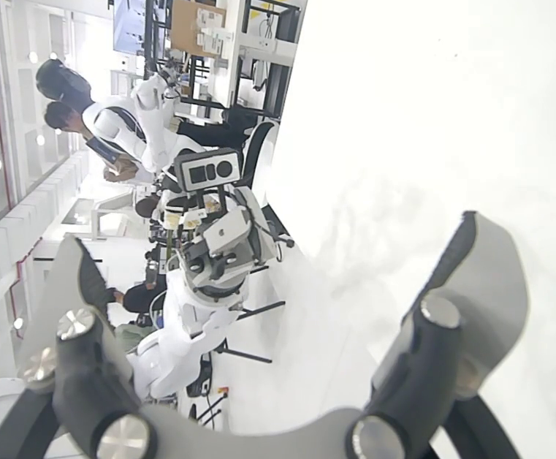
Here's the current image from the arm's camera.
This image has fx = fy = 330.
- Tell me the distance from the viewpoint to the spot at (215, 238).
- ~9.8 in
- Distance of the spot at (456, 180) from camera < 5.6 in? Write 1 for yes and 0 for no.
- 0
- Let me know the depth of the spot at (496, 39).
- ~8.5 in
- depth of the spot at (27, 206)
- ~170.1 in
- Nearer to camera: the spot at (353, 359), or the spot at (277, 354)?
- The spot at (353, 359)
